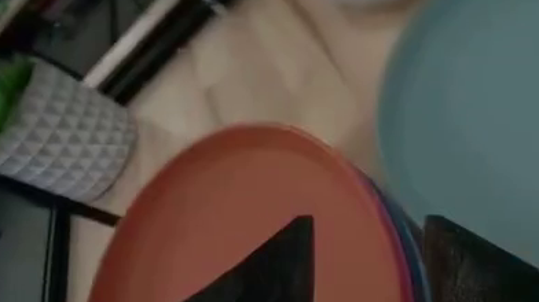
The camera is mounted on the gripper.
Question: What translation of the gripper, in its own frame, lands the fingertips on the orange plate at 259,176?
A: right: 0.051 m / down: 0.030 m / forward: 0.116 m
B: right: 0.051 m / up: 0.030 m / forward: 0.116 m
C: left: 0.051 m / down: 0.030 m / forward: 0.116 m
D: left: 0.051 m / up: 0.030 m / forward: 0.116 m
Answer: C: left: 0.051 m / down: 0.030 m / forward: 0.116 m

